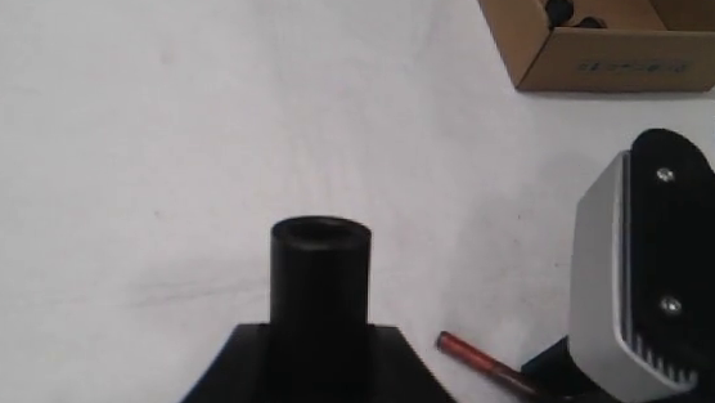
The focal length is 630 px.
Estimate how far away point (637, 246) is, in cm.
18.1
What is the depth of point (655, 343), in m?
0.167
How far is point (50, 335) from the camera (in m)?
0.271
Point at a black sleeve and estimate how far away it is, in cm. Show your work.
Pixel: (320, 307)
Edges: (269, 321), (367, 321)
Size in the image = 367 - 269 = 98 px
True size ≈ 1.8 cm
Distance from the camera = focal length · true size / size in the image = 630 · 1.8 / 98 = 11.6 cm
